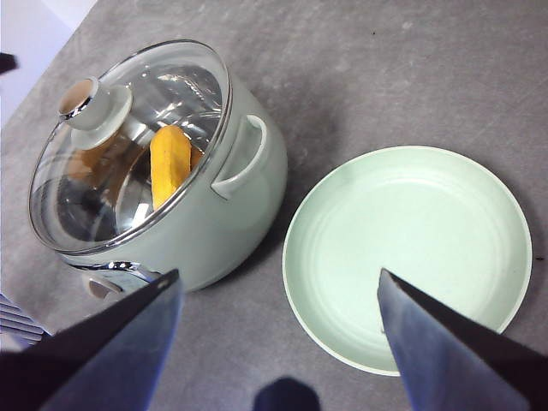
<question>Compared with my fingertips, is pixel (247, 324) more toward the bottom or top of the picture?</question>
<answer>Pixel (247, 324) is nearer the bottom of the picture than the fingertips.</answer>
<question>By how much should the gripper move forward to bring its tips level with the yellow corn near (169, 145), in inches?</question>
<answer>About 12.1 inches.</answer>
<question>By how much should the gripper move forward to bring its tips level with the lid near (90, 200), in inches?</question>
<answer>About 11.1 inches.</answer>
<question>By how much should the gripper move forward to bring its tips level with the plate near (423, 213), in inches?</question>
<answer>About 8.0 inches.</answer>
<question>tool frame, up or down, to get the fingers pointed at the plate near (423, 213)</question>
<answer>For pointing at the plate near (423, 213), the required vertical shift in the gripper frame is down.</answer>
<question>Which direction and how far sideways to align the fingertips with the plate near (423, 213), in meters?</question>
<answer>0.128 meters to the right to line up with the plate near (423, 213).</answer>
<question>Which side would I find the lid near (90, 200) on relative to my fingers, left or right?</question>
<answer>Pretty sure it's left.</answer>
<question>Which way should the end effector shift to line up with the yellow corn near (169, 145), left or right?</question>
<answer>Confirmed: left.</answer>
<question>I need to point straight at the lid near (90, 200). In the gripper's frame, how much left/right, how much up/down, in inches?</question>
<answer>In the gripper's own frame, pointing the fingers straight at the lid near (90, 200) calls for a shift of 8.2 inches to the left and 3.0 inches down.</answer>
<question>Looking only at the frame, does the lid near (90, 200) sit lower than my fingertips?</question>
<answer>No.</answer>
